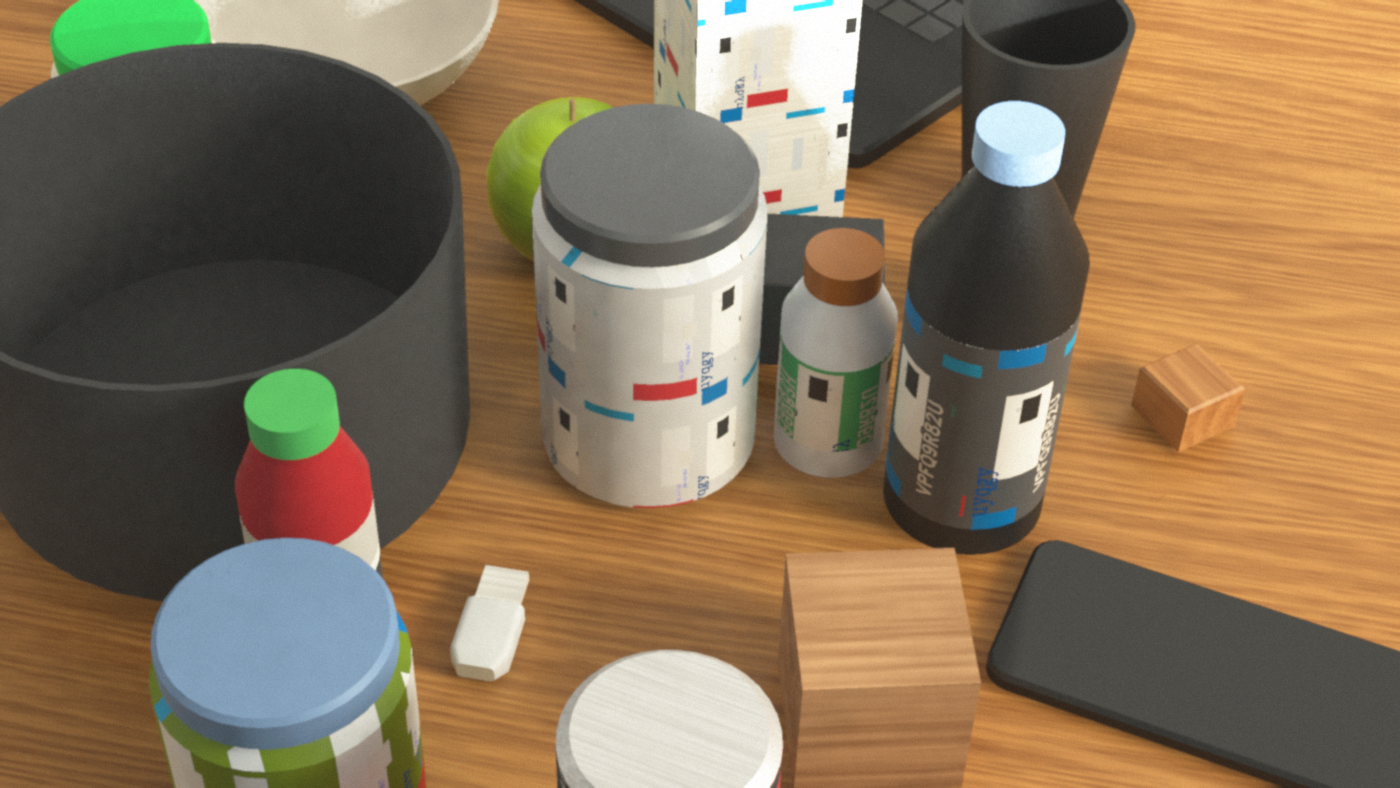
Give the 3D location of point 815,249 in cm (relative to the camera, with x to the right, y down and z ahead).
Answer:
(4.3, -5.4, 81.5)

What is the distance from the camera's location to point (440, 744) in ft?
2.529

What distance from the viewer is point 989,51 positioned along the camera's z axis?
897 millimetres

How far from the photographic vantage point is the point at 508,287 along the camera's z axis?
94.4 cm

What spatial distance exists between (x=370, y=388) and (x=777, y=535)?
17.4cm

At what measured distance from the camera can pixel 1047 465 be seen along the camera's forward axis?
82.7 cm

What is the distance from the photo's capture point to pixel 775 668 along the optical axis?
79.8cm

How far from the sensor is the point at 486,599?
80.3 centimetres

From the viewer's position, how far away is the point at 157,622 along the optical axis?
683mm

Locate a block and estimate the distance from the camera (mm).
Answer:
(1187,397), 870 mm

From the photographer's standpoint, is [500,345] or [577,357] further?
[500,345]

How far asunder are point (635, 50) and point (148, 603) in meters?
0.397

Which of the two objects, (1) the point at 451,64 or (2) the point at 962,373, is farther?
(1) the point at 451,64

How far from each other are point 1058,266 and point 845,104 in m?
0.179

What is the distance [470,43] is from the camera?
3.386 ft

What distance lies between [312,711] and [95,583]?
194mm

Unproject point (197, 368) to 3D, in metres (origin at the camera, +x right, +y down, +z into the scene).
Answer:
(-0.208, -0.011, 0.898)

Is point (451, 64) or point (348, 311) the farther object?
point (451, 64)
